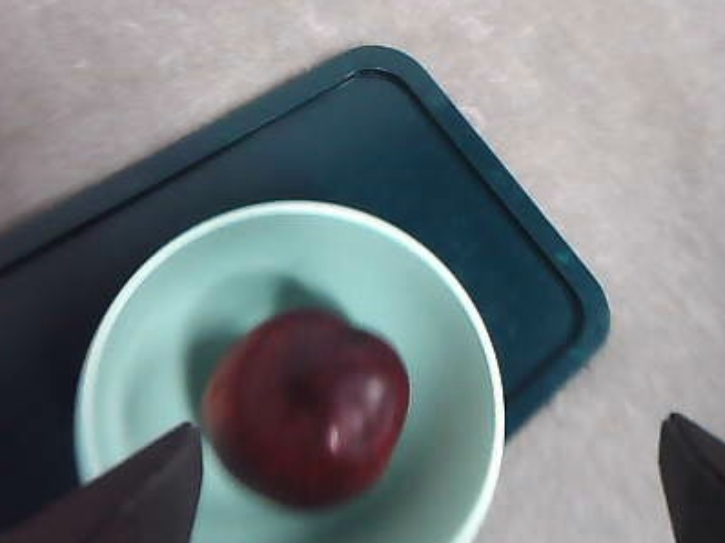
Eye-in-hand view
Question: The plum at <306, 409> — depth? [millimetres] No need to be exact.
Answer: That's 244 mm.

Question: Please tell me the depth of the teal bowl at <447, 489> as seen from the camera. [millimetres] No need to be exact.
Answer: About 258 mm from the camera.

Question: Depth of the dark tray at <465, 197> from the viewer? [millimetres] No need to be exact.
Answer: Depth: 344 mm.

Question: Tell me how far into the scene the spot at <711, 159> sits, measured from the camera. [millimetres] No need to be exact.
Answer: I'd say 391 mm.

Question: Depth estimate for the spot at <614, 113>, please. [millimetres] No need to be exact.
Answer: 385 mm.

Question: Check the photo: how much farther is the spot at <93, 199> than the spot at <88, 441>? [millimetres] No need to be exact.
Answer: by 78 mm

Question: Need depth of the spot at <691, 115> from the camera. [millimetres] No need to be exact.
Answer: 397 mm from the camera.

